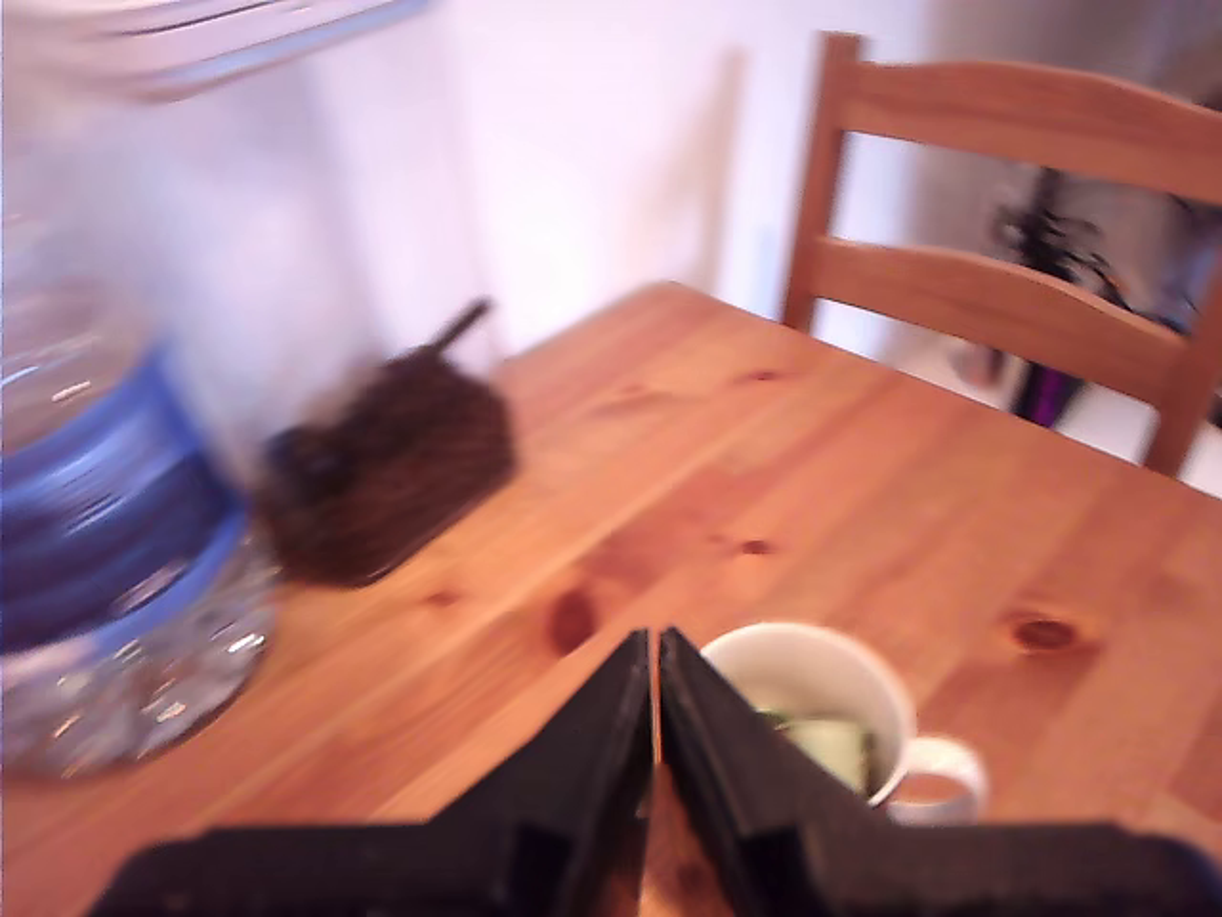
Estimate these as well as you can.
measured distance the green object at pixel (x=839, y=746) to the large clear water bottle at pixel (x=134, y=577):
27.3 cm.
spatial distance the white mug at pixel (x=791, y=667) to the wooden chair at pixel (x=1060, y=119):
41.9 cm.
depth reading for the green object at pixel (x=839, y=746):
31.1 cm.
